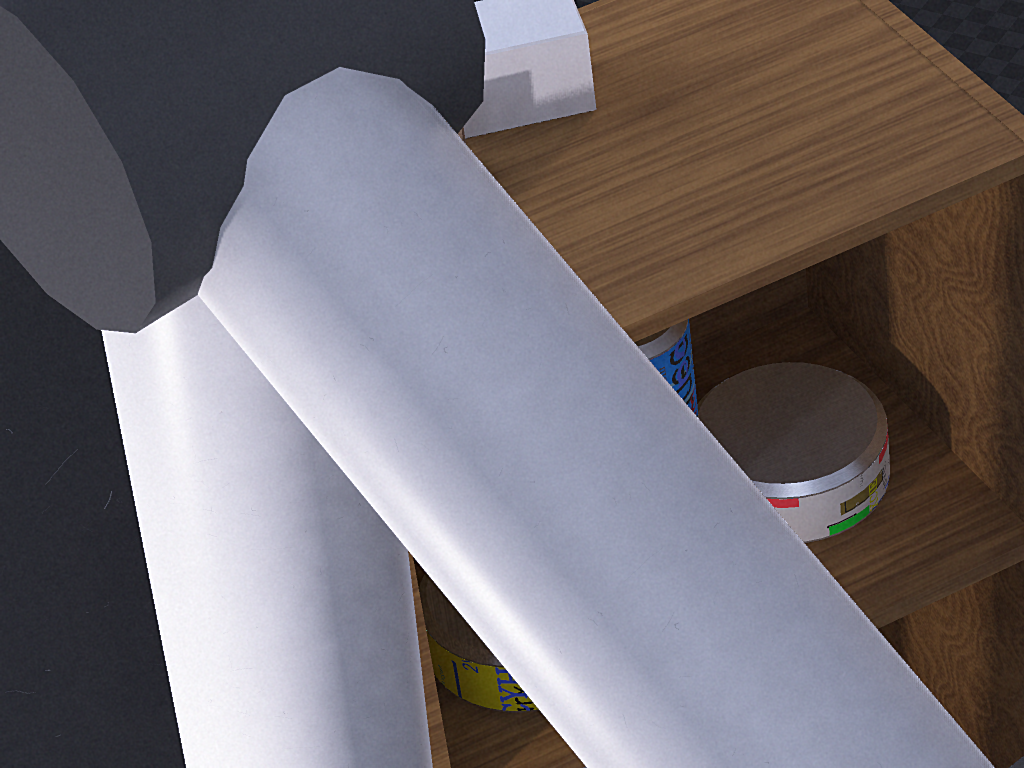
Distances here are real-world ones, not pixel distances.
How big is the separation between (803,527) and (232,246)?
60.3 cm

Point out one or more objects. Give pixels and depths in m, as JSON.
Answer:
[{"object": "can", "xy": [804, 442], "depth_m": 1.424}]

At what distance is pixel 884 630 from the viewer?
1.61 metres

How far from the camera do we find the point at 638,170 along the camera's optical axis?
4.271ft

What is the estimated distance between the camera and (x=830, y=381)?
4.762ft

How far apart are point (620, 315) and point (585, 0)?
226.5 centimetres

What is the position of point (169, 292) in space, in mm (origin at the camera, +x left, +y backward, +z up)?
(86, -856, 23)

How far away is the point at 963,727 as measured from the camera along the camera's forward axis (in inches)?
61.93

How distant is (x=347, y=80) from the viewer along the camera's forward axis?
2.815 feet

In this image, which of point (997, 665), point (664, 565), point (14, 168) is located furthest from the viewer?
point (997, 665)

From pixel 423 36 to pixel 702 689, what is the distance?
18.5 cm

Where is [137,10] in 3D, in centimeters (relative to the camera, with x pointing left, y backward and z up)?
(9.2, -83.7, 9.2)

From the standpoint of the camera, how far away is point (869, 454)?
1.42 m

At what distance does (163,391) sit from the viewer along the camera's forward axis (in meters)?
0.93

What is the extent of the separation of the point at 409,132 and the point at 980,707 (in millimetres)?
756

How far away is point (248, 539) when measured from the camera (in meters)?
0.96

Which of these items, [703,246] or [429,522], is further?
[703,246]
